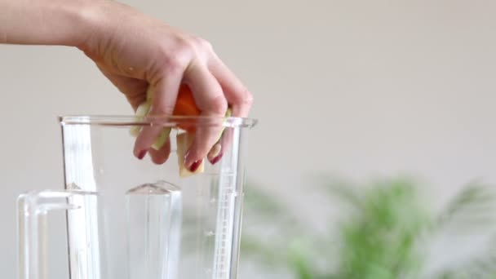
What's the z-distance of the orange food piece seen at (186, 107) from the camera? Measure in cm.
It's 74.8 cm away.
